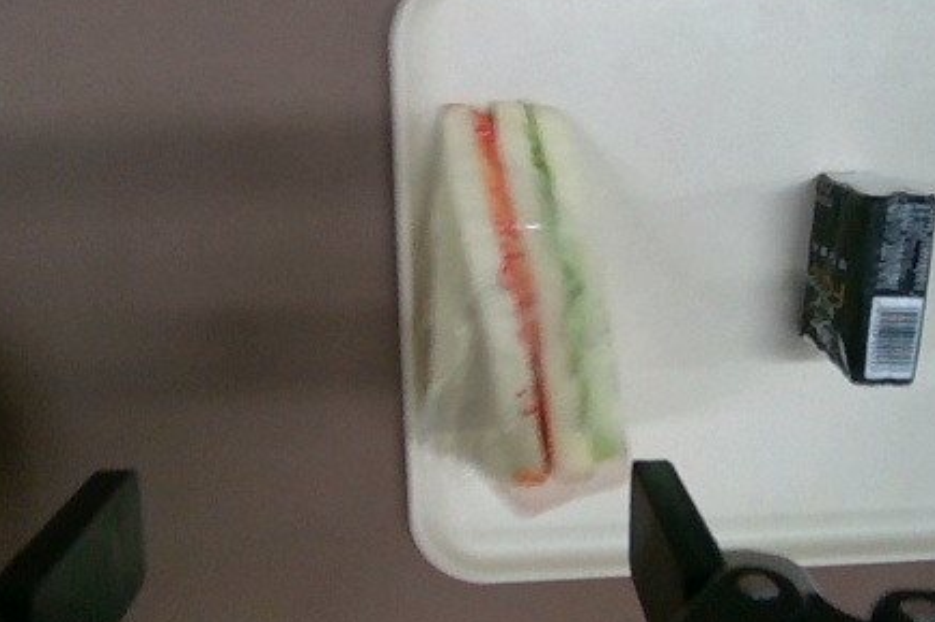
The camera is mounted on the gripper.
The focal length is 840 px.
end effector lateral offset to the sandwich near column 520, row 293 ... 0.019 m to the right
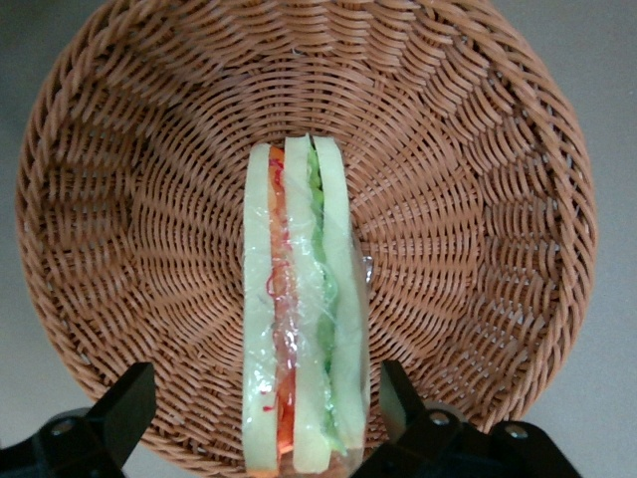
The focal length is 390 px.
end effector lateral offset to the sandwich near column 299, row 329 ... 0.003 m to the right
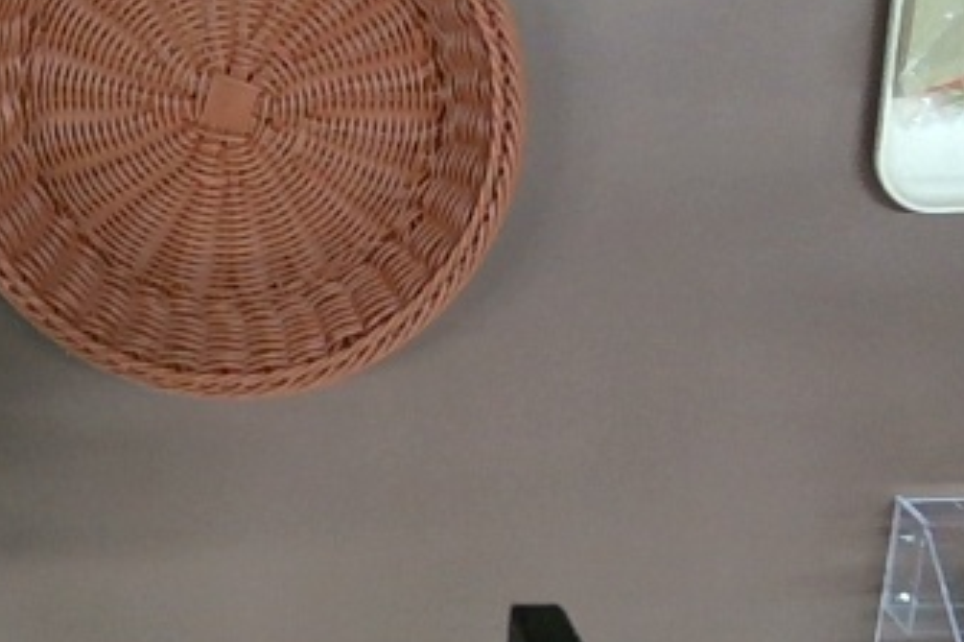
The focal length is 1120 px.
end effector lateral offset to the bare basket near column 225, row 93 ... 0.044 m to the left
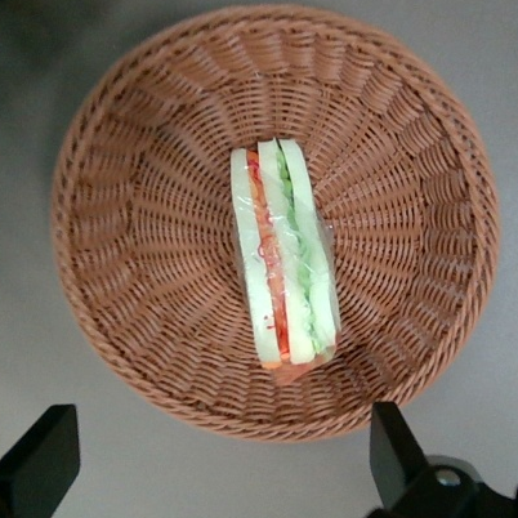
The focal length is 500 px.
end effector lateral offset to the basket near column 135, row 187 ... 0.102 m to the left
